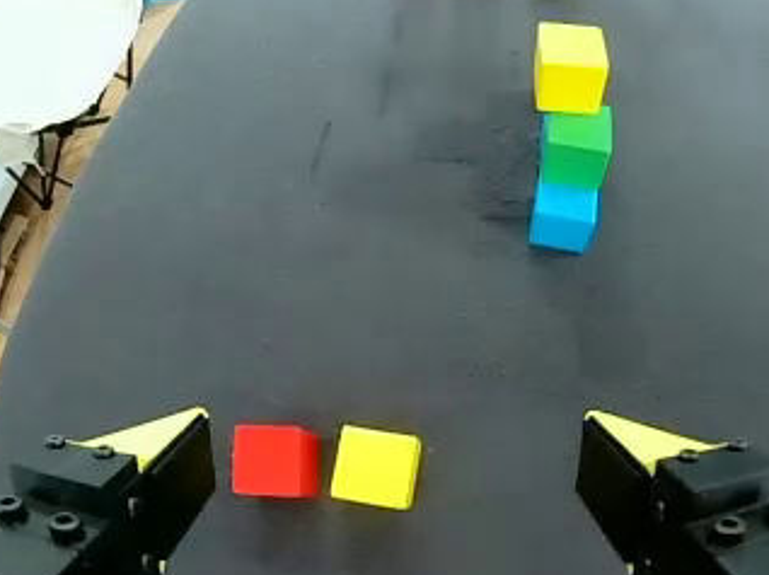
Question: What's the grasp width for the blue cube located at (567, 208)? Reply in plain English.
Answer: About 1.2 inches across.

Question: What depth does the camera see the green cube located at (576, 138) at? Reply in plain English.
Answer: Somewhere near 8.6 inches.

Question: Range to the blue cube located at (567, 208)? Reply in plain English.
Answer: 9.2 inches or so.

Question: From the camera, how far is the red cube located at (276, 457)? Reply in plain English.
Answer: Roughly 7.6 inches.

